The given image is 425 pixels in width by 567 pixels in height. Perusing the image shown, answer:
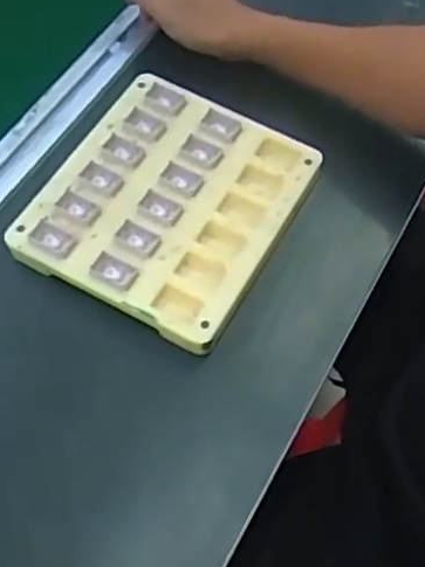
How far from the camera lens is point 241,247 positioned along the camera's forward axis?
20.55 inches

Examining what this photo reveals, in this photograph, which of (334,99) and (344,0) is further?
(344,0)

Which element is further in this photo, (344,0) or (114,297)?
(344,0)

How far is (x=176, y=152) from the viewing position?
55.5 cm

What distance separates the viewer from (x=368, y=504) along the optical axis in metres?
0.531

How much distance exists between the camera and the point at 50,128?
603mm

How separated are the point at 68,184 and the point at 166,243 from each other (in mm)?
94

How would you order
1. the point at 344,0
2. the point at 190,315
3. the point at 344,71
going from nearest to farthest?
the point at 190,315, the point at 344,71, the point at 344,0

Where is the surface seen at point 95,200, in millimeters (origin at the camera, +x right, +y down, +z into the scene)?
(-91, -65, 538)

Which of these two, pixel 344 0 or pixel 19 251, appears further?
pixel 344 0

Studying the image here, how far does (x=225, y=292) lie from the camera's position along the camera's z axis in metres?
0.504

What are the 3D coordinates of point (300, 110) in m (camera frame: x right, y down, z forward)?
(0.075, -0.148, 0.570)

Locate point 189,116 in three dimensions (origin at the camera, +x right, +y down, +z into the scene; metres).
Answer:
(-0.019, -0.141, 0.571)

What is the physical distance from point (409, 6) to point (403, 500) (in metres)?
0.495

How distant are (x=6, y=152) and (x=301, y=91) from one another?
0.258m

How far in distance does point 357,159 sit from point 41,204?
0.862 feet

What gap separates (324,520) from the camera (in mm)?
535

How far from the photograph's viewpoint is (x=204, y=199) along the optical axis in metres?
0.541

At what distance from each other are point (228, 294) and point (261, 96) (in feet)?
0.625

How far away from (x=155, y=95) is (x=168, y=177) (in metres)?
0.086

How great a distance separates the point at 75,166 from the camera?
54.7 cm

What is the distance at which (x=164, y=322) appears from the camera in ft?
1.612

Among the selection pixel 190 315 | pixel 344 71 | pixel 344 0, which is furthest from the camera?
pixel 344 0
